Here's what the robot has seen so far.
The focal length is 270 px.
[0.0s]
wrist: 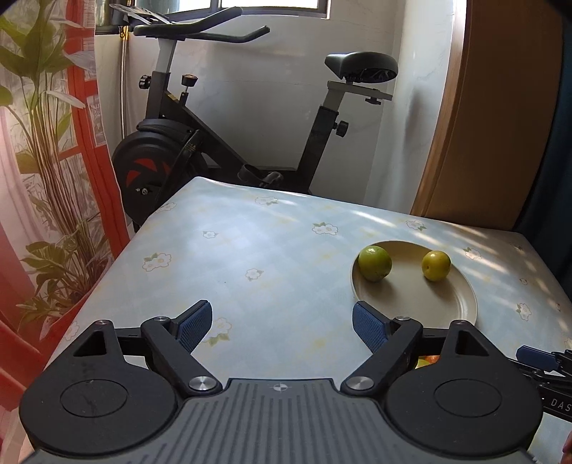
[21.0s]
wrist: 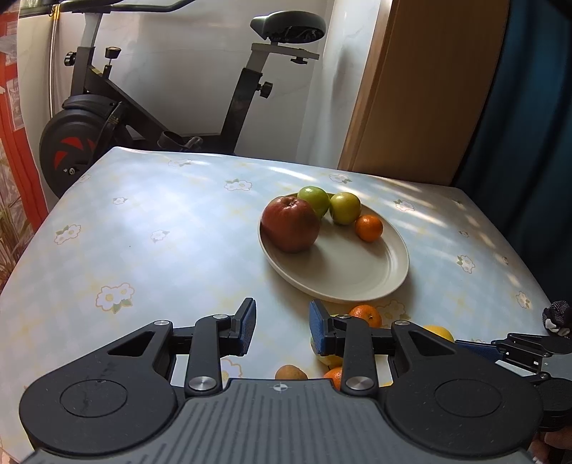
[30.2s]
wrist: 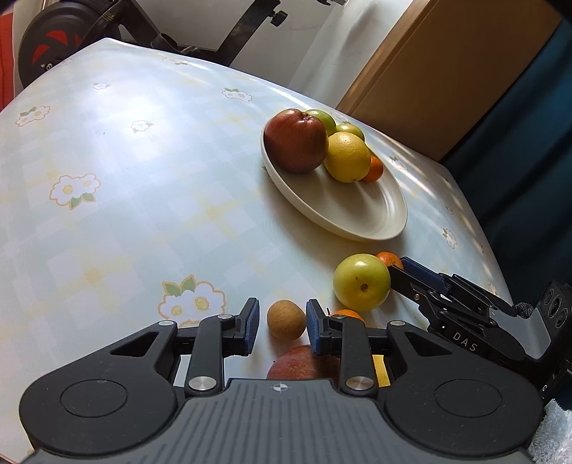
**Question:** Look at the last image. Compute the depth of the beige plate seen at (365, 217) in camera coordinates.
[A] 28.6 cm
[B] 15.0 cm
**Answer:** [A] 28.6 cm

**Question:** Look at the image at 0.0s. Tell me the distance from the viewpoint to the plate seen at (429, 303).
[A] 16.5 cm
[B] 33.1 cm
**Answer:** [B] 33.1 cm

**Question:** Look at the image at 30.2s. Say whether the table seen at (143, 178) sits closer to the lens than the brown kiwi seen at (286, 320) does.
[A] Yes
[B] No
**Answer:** [B] No

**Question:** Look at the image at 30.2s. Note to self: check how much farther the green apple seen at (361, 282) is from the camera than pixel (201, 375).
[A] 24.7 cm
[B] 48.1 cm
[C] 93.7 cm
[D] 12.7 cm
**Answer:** [D] 12.7 cm

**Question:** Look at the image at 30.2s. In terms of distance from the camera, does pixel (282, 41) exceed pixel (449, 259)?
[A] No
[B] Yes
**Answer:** [B] Yes

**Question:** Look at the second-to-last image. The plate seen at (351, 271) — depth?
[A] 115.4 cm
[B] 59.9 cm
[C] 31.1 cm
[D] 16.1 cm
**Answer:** [C] 31.1 cm

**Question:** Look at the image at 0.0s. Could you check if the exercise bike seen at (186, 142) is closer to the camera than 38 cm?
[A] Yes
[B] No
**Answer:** [B] No

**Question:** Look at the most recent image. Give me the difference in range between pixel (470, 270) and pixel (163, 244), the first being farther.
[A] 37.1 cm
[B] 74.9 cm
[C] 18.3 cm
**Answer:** [C] 18.3 cm

